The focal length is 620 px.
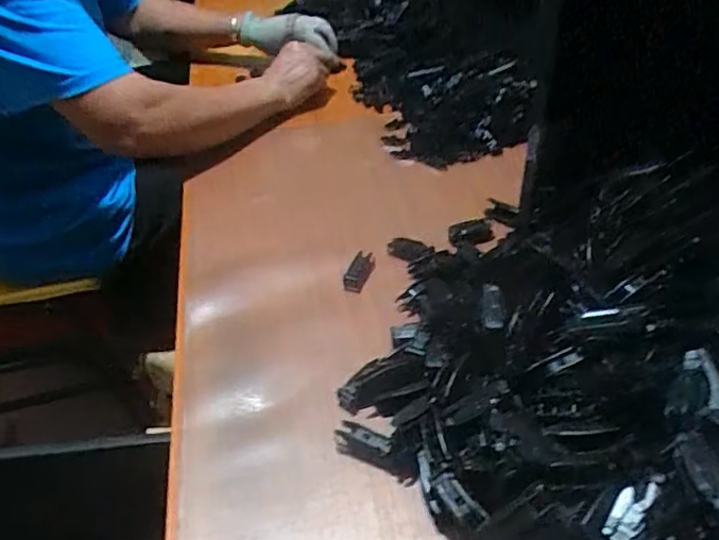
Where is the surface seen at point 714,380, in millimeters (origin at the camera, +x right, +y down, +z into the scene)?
(218, 67, 377)

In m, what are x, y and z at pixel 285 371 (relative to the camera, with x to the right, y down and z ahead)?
(-0.062, 0.085, 0.513)

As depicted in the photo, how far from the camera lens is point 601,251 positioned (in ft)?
1.672

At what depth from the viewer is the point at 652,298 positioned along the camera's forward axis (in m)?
0.442

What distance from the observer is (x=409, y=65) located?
1.059 meters

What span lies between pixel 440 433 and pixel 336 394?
97 millimetres

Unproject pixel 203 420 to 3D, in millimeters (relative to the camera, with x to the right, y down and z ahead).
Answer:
(-122, 117, 480)

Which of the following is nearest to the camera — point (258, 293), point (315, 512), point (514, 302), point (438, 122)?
point (315, 512)

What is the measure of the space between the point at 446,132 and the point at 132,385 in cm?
69.9

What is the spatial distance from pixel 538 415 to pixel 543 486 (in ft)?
0.195

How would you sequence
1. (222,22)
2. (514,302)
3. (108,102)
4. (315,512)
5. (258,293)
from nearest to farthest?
(315,512), (514,302), (258,293), (108,102), (222,22)

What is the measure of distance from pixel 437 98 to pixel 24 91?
0.554 m

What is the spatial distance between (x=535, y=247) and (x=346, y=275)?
186 millimetres

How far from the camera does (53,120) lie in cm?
92.0

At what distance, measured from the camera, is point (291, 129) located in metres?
0.930

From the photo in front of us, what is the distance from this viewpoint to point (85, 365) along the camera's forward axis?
3.415 feet

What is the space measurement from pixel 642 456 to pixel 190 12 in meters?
1.027

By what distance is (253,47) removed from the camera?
3.661 feet

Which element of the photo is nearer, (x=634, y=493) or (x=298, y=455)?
(x=634, y=493)

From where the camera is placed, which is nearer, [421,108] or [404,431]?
[404,431]

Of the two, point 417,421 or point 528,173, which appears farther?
point 528,173

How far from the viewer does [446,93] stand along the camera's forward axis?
0.929m

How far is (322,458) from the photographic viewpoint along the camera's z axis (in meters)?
0.448
